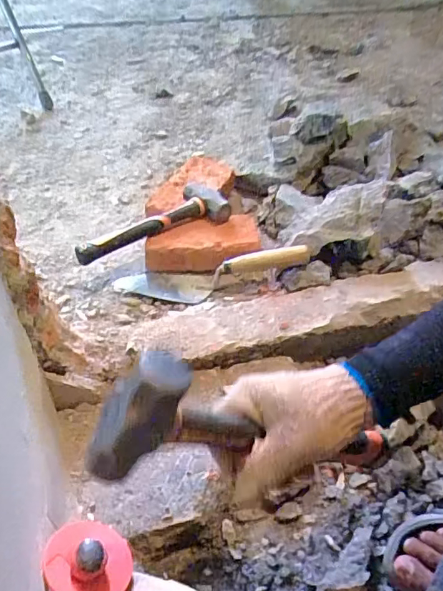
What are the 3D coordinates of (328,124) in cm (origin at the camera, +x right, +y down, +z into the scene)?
(21.1, -33.8, 100.9)

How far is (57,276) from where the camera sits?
0.866 metres

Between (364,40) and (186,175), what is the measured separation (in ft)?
3.540

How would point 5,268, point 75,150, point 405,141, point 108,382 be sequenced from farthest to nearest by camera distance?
point 75,150, point 405,141, point 108,382, point 5,268

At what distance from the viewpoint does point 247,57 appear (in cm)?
167.4

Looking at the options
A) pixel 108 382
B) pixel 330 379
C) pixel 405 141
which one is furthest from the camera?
pixel 405 141

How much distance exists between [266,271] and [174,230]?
17.9 centimetres

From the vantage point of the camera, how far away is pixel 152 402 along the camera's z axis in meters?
0.306

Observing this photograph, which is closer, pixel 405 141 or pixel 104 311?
pixel 104 311

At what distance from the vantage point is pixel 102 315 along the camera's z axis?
2.588ft

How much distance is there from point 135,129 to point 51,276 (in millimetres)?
587

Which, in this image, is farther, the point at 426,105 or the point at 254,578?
the point at 426,105

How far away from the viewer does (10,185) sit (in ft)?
3.500

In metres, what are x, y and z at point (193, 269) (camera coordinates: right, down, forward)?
(-0.051, -0.044, 0.872)

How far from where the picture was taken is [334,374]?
15.87 inches

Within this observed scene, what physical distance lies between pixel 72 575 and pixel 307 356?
0.475m

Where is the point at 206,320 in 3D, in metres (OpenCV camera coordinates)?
(-0.024, 0.040, 0.749)

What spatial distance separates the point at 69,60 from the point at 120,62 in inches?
6.85

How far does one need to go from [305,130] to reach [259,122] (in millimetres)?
345

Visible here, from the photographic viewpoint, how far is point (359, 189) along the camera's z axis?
32.98 inches

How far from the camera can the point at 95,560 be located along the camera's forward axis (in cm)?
39.0

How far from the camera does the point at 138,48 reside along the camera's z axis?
5.570 feet
